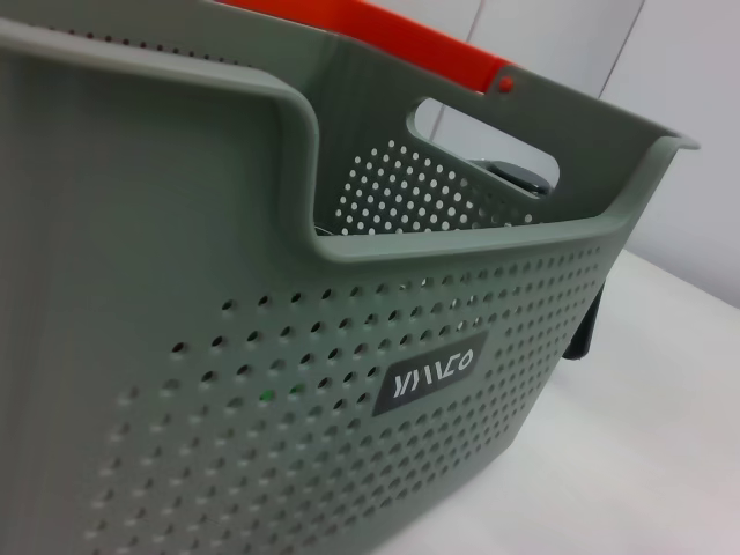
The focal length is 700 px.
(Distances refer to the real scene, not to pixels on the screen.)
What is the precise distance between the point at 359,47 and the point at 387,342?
299mm

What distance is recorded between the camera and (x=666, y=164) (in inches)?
11.77

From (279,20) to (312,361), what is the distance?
11.59 inches

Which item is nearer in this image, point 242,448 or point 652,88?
point 242,448

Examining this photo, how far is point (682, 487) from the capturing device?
17.09 inches

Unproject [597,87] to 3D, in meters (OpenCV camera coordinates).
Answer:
(0.292, -0.243, 0.884)

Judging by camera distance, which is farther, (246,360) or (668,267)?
(668,267)

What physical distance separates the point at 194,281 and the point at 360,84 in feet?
1.121

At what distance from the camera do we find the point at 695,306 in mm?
775

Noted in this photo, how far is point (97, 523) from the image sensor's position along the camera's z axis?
17.1 cm

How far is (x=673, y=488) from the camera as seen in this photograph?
429mm

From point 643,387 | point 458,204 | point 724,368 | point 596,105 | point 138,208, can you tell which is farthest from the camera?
point 724,368

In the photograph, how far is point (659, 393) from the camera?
21.35 inches

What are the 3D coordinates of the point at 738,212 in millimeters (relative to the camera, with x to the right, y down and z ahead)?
(444, -83, 841)

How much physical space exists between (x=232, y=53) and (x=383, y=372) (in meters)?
0.268

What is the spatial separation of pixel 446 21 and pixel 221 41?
0.762ft

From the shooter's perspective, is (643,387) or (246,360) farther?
(643,387)

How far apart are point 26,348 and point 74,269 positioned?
19 millimetres

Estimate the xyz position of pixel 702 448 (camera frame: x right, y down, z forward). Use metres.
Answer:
(0.233, 0.114, 0.488)

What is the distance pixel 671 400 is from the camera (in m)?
0.539

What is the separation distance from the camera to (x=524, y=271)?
0.847 feet

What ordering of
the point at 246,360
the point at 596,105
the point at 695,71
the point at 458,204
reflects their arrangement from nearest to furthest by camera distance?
the point at 246,360 < the point at 596,105 < the point at 458,204 < the point at 695,71

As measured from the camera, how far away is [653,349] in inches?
24.44
